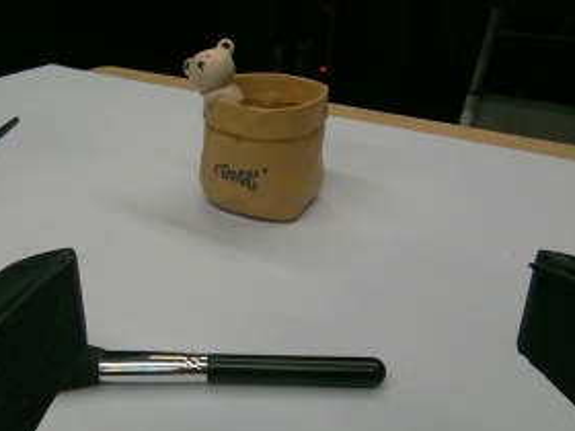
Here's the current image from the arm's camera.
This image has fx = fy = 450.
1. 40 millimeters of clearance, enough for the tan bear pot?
Nope
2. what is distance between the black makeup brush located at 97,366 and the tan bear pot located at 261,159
From the black makeup brush located at 97,366 to the tan bear pot located at 261,159 it is 146 millimeters.
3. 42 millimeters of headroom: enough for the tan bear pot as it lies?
Nope
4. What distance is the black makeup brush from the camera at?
From where the picture was taken, the black makeup brush is about 186 millimeters away.
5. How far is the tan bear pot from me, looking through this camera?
The z-distance from the camera to the tan bear pot is 265 millimeters.
